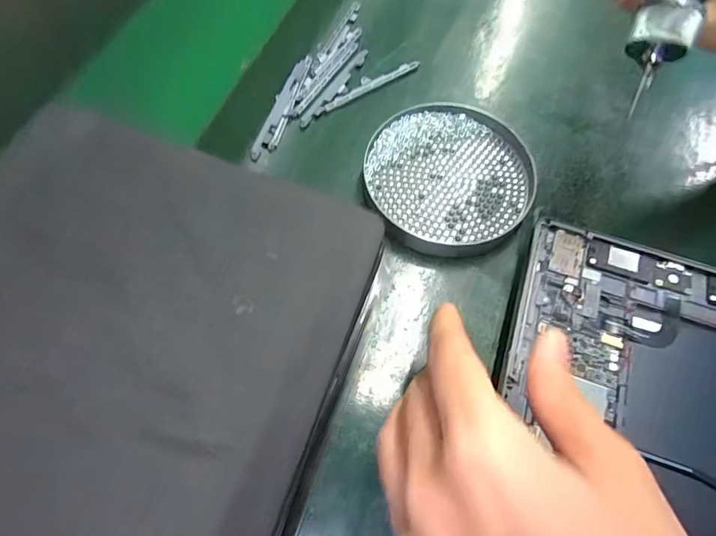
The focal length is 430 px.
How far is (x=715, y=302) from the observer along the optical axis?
24.9 cm

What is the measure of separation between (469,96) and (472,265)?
0.150 metres

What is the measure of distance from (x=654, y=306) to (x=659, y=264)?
28 millimetres

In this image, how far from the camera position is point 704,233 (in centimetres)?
30.2

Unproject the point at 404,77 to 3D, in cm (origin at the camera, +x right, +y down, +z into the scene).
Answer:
(3.8, -15.4, 35.0)

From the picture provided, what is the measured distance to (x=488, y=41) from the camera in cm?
36.9

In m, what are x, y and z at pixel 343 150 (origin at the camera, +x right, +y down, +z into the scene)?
(-0.011, -0.087, 0.320)

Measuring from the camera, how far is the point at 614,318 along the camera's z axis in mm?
244

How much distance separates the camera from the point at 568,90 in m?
0.347

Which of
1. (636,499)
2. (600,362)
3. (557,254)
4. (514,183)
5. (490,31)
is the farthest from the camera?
(490,31)

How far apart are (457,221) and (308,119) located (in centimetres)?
13.7

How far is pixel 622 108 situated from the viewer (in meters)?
0.336

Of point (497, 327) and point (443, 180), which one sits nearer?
point (497, 327)

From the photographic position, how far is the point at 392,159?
30.5 cm

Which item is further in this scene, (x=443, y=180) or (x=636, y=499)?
(x=443, y=180)

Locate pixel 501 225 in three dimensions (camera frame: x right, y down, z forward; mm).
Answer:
(95, -28, 288)

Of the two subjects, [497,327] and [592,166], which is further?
[592,166]

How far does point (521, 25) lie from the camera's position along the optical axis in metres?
0.369

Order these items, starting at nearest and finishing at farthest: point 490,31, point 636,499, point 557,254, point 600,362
point 636,499 < point 600,362 < point 557,254 < point 490,31

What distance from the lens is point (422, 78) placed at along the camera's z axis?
35.2cm

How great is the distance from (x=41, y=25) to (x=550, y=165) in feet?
3.513

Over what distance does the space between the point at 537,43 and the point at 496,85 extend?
0.061 metres

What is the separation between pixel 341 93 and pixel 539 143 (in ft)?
0.509
